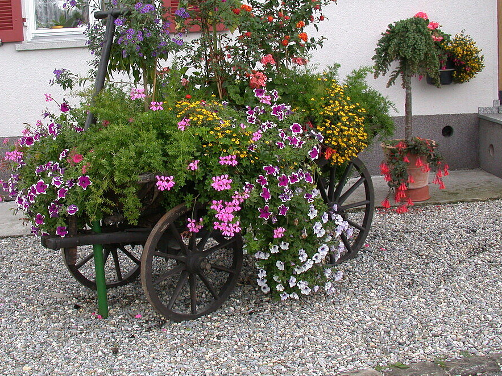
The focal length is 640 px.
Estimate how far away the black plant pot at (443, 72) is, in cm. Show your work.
Opposite edges: (427, 83), (452, 62)
True size: about 33.8 cm
Size in the image = sqrt((452 - 427)^2 + (83 - 62)^2) = 33 px
Distance from the camera = focal length * true size / size in the image = 640 * 33.8 / 33 = 655.5 cm
